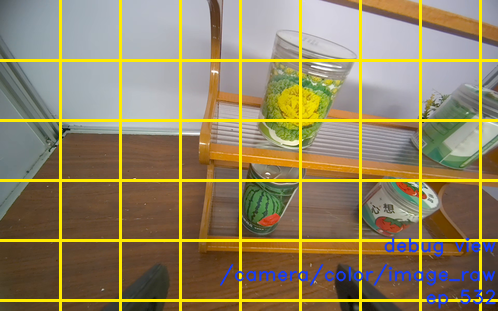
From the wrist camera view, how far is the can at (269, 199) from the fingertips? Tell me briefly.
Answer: Approximately 136 mm.
